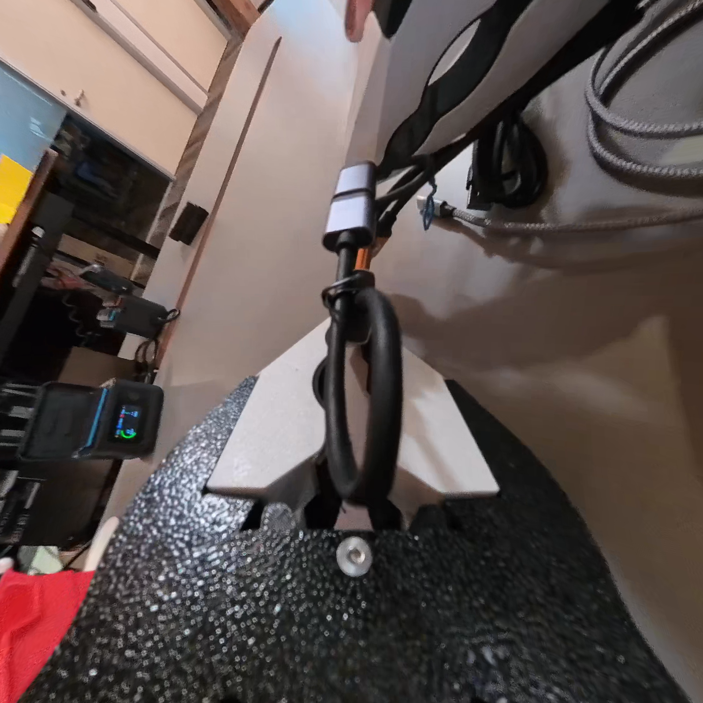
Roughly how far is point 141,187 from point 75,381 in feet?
12.96

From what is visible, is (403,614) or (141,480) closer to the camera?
(403,614)

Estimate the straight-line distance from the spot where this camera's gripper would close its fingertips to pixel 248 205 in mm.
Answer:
281

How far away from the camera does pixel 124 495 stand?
316 mm

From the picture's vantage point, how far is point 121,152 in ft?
10.15

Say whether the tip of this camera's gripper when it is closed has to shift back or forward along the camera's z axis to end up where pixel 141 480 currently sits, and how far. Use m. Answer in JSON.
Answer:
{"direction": "forward", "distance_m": 0.152}

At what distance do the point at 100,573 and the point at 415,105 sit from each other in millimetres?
155

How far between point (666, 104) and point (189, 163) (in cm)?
411.3

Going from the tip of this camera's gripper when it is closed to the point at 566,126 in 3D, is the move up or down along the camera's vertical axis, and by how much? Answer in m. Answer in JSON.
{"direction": "up", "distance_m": 0.099}

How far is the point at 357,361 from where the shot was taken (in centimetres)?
18.5

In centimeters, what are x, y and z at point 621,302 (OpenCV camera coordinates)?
(10.6, -1.9, 11.6)

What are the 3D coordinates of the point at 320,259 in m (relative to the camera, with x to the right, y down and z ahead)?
(-0.025, -0.074, 0.238)

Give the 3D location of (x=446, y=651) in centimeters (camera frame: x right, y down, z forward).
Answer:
(1.3, 4.1, 4.0)

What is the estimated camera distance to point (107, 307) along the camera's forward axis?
38.7cm

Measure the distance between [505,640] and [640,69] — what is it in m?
0.23

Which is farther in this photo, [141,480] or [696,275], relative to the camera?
[141,480]

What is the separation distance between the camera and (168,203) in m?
3.25

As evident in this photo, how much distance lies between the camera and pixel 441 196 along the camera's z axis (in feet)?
0.60

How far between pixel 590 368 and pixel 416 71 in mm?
124

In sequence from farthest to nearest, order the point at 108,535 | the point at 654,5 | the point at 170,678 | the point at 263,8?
the point at 263,8
the point at 108,535
the point at 654,5
the point at 170,678

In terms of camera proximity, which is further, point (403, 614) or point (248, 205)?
point (248, 205)

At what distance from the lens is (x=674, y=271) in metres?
0.11

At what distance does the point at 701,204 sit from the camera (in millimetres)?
110

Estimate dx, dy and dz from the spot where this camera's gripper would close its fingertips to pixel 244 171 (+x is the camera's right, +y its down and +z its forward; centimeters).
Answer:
(-14.1, -22.3, 23.8)

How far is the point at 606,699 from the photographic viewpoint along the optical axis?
0.04 metres

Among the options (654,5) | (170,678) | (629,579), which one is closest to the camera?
(170,678)

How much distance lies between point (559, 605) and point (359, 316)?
0.248ft
